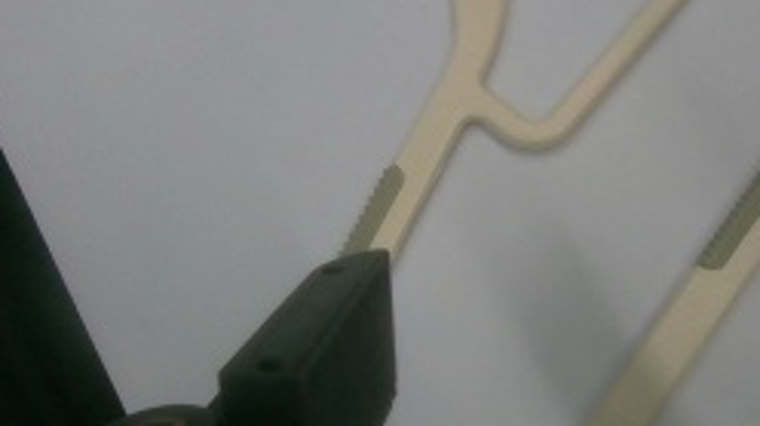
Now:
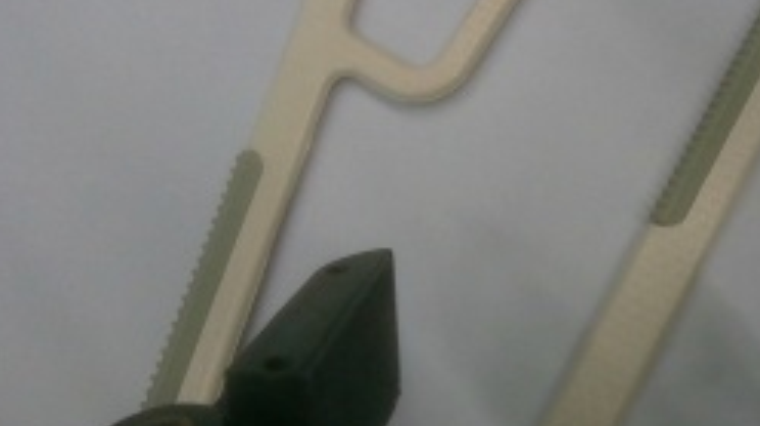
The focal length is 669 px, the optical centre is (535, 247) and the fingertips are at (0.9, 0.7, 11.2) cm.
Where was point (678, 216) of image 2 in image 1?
[721, 261]
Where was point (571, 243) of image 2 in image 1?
[632, 274]
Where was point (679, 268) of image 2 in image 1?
[716, 303]
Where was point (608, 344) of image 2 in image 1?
[649, 359]
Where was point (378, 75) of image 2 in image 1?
[501, 122]
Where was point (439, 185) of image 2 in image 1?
[535, 217]
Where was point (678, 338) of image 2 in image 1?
[708, 359]
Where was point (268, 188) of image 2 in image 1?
[406, 197]
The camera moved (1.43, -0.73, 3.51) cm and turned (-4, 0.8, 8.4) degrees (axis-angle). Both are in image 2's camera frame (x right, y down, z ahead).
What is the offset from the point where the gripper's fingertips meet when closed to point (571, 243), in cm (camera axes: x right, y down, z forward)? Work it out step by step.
Match in image 1: (632, 274)
Lens distortion: small
With the camera's turn undone = (632, 274) rotated by (4, -0.8, -8.4) degrees = (622, 214)
Disparity in x = 622 - 571 = 51 px
Pixels from centre = 622 - 535 = 87 px
Depth = (focal length × move right - pixels from centre × move ahead) / disparity = (669 × 1.43 - 87 × 3.51) / 51 = (956.67 - 305.37) / 51 = 651.3 / 51 = 12.8 cm
Right of the camera = (x - centre x) × depth / focal length = (571 - 535) × 12.8 / 669 = 0.7 cm
Down from the camera = (y - centre y) × depth / focal length = (243 - 247) × 12.8 / 669 = -0.1 cm
From the fingertips = (right, down, depth) - fingertips = (0.7, -0.1, 12.8) - (0.9, 0.7, 11.2) = (-0.2, -0.8, 1.6) cm
Between the fingers? no
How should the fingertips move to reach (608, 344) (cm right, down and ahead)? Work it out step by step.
Match in image 1: (649, 359)
Lens distortion: small
With the camera's turn undone = (649, 359) rotated by (4, -0.8, -8.4) degrees = (650, 295)
Disparity in y = 295 - 344 = -49 px
Pixels from centre = 295 - 247 = 48 px
Depth = (focal length × move down - pixels from centre × move ahead) / disparity = (669 × (-0.73) - 48 × 3.51) / (-49) = (-488.37 - 168.48) / (-49) = -656.85 / (-49) = 13.4 cm
Right of the camera = (x - centre x) × depth / focal length = (608 - 535) × 13.4 / 669 = 1.5 cm
Down from the camera = (y - centre y) × depth / focal length = (344 - 247) × 13.4 / 669 = 1.9 cm
From the fingertips = (right, down, depth) - fingertips = (1.5, 1.9, 13.4) - (0.9, 0.7, 11.2) = (0.6, 1.2, 2.2) cm
Between the fingers? no
